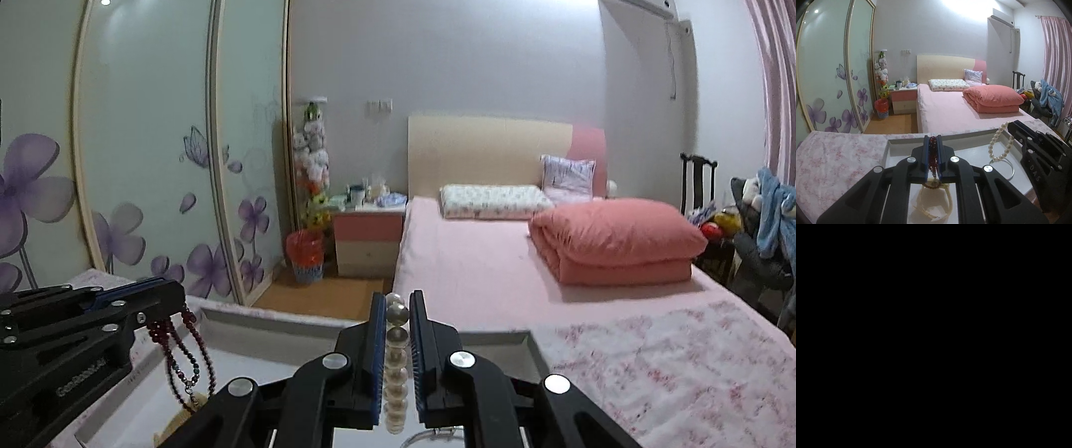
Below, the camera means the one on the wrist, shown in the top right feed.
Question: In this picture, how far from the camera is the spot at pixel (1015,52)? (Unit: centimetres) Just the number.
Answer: 201.4

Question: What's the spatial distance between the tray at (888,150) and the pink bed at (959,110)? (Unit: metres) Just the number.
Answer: 1.016

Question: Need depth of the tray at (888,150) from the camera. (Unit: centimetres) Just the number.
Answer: 22.1

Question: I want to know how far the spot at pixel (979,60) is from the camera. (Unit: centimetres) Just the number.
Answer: 199.8

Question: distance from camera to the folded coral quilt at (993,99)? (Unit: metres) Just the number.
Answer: 1.015

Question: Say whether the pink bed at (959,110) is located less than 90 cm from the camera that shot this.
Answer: nope

